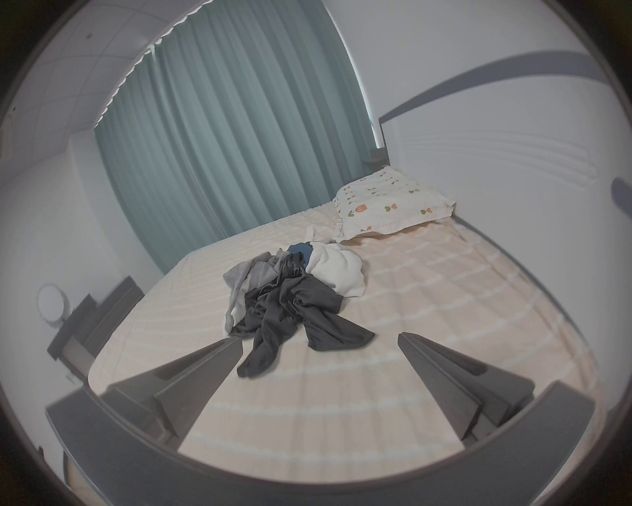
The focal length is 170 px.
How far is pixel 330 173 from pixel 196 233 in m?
1.68

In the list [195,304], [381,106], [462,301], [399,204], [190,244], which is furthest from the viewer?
[190,244]

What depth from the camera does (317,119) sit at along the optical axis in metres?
1.18

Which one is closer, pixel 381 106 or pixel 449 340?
pixel 449 340

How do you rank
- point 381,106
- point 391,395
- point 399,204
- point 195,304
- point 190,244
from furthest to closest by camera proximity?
1. point 190,244
2. point 381,106
3. point 195,304
4. point 399,204
5. point 391,395

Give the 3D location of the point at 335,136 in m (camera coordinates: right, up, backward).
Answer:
(0.168, 0.971, -1.258)

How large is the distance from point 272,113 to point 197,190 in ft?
3.54

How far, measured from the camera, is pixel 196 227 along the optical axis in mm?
1753

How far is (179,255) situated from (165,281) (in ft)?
3.77

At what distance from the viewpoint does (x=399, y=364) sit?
24.2 centimetres

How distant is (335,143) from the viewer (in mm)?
1292

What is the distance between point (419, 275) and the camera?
0.39 metres

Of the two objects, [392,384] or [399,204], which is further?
[399,204]

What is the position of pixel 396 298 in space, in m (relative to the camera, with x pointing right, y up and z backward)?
(0.185, -0.103, -0.361)

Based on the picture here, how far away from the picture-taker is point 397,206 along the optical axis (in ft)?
1.84

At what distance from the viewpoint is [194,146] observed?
1270mm

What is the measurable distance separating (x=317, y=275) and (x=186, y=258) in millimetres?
1583

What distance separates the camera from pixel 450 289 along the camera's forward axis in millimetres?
316

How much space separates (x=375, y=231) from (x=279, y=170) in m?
1.18

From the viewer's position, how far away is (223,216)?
65.76 inches

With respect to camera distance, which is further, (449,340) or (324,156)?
(324,156)

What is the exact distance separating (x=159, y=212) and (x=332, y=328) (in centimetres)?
249.7

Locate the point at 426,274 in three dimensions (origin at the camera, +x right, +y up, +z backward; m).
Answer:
(0.277, -0.053, -0.377)
